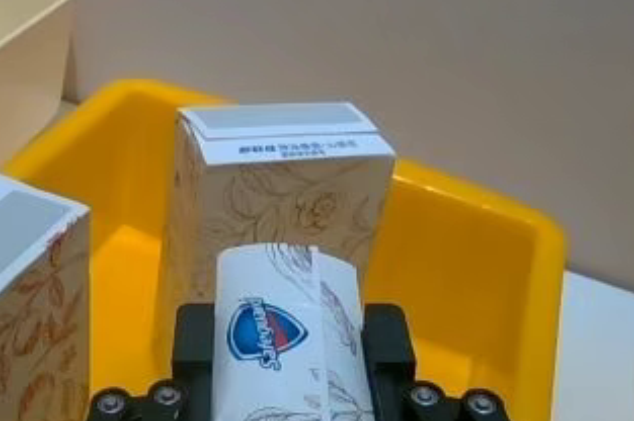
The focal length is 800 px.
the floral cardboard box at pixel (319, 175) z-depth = 0.23 meters
